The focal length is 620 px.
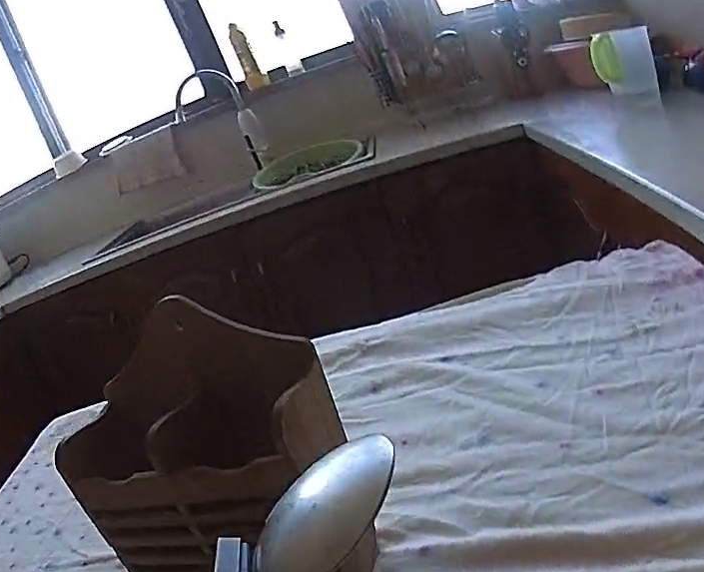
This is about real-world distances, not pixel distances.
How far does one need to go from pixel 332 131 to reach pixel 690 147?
1.213 metres

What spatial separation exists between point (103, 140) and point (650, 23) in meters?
1.854

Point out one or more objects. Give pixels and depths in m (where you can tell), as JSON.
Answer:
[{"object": "sink", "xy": [167, 218]}, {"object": "metal spoon", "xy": [329, 513], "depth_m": 0.099}]

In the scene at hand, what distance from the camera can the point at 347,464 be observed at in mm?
106

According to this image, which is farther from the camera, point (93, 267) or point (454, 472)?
point (93, 267)

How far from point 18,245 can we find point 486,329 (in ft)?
6.490

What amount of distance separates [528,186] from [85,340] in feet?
3.857

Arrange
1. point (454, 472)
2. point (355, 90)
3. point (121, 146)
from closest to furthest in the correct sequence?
point (454, 472), point (355, 90), point (121, 146)

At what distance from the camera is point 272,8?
1901mm

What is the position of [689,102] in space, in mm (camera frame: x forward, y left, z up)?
(1060, -679, 388)

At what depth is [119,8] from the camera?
1.916 metres

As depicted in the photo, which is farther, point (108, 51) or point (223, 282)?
point (108, 51)

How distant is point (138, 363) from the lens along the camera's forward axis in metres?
0.343

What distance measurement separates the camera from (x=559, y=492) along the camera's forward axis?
34.9 centimetres

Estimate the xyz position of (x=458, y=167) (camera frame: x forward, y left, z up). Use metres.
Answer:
(1.338, -0.239, 0.266)

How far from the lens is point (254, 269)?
4.727ft

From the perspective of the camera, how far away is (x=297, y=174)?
5.029ft

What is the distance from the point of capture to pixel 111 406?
0.349m
